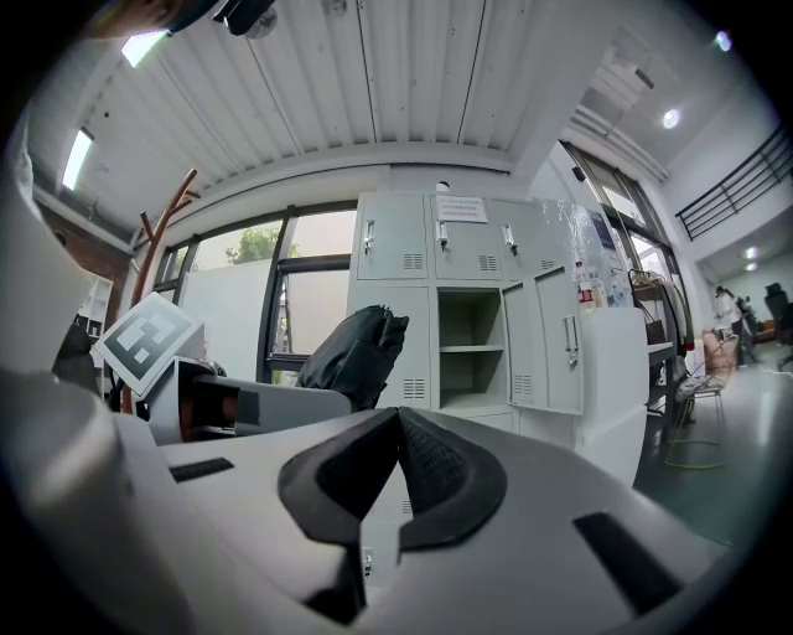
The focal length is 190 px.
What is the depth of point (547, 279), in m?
0.49
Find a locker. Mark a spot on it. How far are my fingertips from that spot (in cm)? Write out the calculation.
Where the fingertips would meet: pixel (386, 403), depth ≈ 10.7 cm
Locker: pixel (392, 249), depth ≈ 69.4 cm
Ahead = object depth - fingertip depth = 69.4 - 10.7 = 58.7 cm
Right of the fingertips ≈ -1.6 cm
Down from the fingertips ≈ -30.3 cm
Distance = sqrt(ahead^2 + right^2 + down^2) = sqrt(58.7^2 + (-1.6)^2 + (-30.3)^2) = 66.1 cm
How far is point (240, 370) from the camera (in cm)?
132.4
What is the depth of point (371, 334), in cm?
17.7
